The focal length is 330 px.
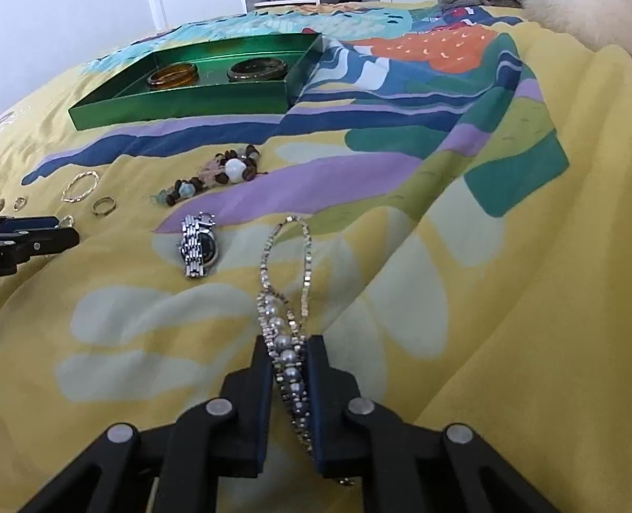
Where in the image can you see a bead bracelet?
(215,178)

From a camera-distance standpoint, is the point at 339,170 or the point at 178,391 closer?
the point at 178,391

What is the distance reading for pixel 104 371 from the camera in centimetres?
12.4

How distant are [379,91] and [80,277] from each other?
292 millimetres

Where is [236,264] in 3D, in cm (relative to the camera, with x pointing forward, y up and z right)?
(16.1, -0.4, -4.0)

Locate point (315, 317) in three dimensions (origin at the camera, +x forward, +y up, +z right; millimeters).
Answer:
(132, -25, 0)

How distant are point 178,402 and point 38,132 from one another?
1.776ft

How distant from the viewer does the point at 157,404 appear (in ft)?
0.37

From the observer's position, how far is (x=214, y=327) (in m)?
0.13

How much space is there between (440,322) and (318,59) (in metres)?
0.36

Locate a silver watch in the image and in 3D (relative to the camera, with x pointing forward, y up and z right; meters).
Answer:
(198, 246), at (0.166, 0.005, -0.063)

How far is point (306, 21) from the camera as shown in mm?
578

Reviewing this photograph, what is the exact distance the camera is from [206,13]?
5.949 ft

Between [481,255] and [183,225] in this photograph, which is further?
[183,225]

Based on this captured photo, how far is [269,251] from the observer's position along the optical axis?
16.1 cm

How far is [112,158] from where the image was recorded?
0.831 ft

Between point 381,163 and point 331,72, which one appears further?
point 331,72

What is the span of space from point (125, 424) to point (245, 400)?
3.2cm

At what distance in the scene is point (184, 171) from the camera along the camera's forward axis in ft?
0.74
